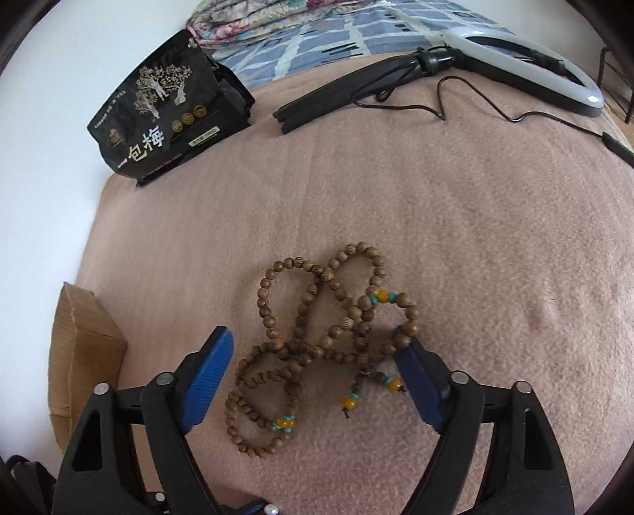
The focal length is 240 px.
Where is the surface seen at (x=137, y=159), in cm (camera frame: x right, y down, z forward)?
(-25.3, -14.9, 26.3)

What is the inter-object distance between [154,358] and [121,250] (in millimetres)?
197

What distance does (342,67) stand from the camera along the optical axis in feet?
0.759

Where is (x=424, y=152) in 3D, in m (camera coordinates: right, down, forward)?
(0.079, -0.079, 0.147)

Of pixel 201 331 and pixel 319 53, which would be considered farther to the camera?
pixel 319 53

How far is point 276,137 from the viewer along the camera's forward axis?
216mm

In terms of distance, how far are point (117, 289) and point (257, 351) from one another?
0.243m

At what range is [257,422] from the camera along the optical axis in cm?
11.5

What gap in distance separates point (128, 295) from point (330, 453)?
10.11 inches

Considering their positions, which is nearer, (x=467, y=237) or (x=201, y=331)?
(x=467, y=237)

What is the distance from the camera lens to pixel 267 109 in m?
0.248

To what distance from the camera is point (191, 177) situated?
252 millimetres

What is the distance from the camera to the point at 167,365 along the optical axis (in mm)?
159

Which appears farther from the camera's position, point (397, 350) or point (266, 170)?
point (266, 170)

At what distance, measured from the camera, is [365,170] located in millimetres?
159

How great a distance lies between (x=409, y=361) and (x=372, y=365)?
26 millimetres

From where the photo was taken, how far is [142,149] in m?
0.251

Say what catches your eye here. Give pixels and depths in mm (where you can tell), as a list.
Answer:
- black snack bag (166, 107): 211 mm
- white ring light (523, 63)
- folded black tripod (348, 91): 188 mm
- cardboard box (83, 356)
